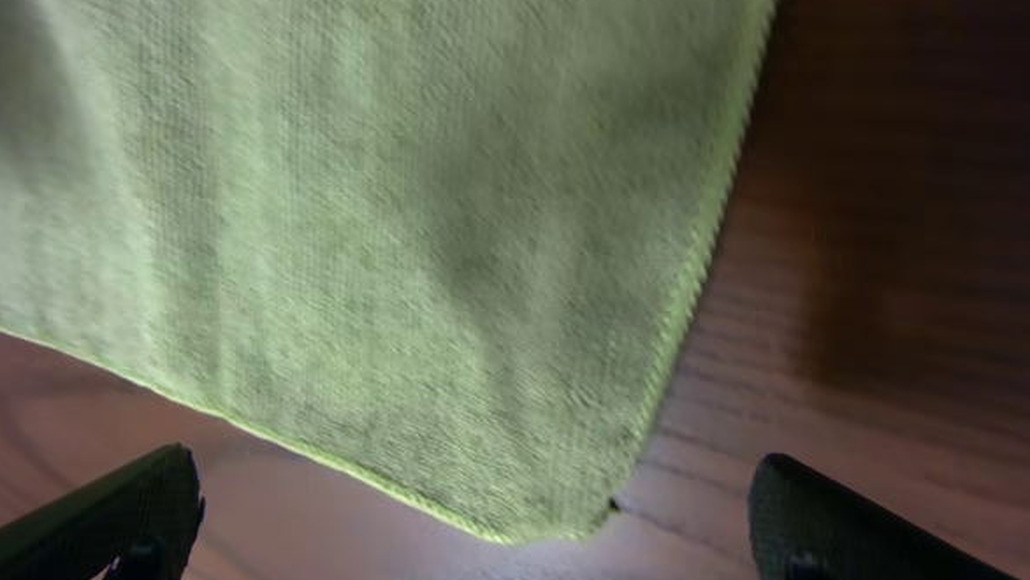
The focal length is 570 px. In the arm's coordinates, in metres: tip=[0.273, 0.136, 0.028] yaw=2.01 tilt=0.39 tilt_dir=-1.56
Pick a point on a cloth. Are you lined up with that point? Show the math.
Cloth: at (331, 194)
Where the gripper would land: (536, 389)
Offset right in the picture ≈ -0.054 m
Offset up in the picture ≈ 0.044 m
Picture right, in the arm's axes = (cos(yaw), sin(yaw)) = (cos(2.01), sin(2.01)) = (-0.425, 0.905)
Picture up, in the arm's axes = (-sin(yaw), cos(yaw)) = (-0.905, -0.425)
Move = offset right × picture right + offset up × picture up = -0.054 × (-0.425, 0.905) + 0.044 × (-0.905, -0.425) = (-0.017, -0.068) m
Target = tip + move = (0.273, 0.136) + (-0.017, -0.068) = (0.256, 0.068) m
Length of the move = √((-0.017)² + (-0.068)²) = 0.070 m
Lined up (within 0.02 m)? 0.070 ≥ 0.02, so no
